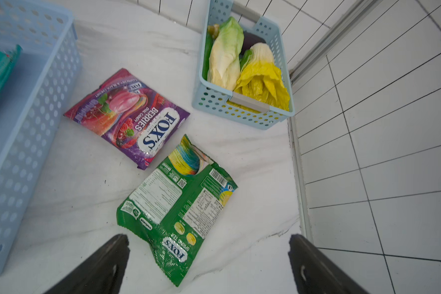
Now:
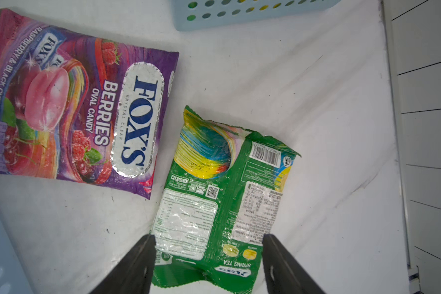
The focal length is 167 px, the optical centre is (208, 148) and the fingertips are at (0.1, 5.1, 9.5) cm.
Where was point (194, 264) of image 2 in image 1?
[150, 230]
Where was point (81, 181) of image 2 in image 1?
[114, 142]
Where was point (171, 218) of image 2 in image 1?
[151, 186]
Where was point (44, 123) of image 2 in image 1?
[116, 109]
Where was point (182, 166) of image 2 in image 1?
[171, 160]
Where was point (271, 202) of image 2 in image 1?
[214, 207]
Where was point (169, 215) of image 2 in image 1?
[151, 183]
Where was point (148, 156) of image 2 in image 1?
[156, 146]
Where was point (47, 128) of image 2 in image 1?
[117, 111]
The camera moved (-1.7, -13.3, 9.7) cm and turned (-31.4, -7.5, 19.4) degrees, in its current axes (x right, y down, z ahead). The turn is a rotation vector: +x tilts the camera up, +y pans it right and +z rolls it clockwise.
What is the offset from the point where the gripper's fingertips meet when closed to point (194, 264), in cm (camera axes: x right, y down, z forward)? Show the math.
In image 1: (150, 230)
Lens distortion: small
Corrected for the turn = (150, 230) rotated by (31.4, 7.5, -19.4) degrees = (191, 142)
Disparity in y = 142 − 264 = -122 px
Pixels from centre = 142 − 148 = -6 px
Depth = (focal length × move down − pixels from centre × move ahead) / disparity = (167 × (-13.3) − (-6) × 9.7) / (-122) = (-2221.1 − (-58.2)) / (-122) = -2162.9 / (-122) = 17.7 cm
Right of the camera ≈ -1.5 cm
Down from the camera ≈ 11.5 cm
From the fingertips = (right, down, depth) − fingertips = (-1.5, 11.5, 17.7) − (0.1, 5.1, 9.5) = (-1.6, 6.4, 8.2) cm
Would the fingertips close on that exact spot? no
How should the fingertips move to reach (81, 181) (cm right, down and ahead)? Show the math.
In image 1: (114, 142)
Lens distortion: small
Corrected for the turn = (114, 142) rotated by (31.4, 7.5, -19.4) degrees = (119, 77)
Disparity in y = 77 − 181 = -104 px
Pixels from centre = 77 − 148 = -71 px
Depth = (focal length × move down − pixels from centre × move ahead) / disparity = (167 × (-13.3) − (-71) × 9.7) / (-104) = (-2221.1 − (-688.7)) / (-104) = -1532.4 / (-104) = 14.7 cm
Right of the camera ≈ -11.2 cm
Down from the camera ≈ 2.7 cm
From the fingertips = (right, down, depth) − fingertips = (-11.2, 2.7, 14.7) − (0.1, 5.1, 9.5) = (-11.3, -2.4, 5.2) cm
Would the fingertips close on that exact spot? no
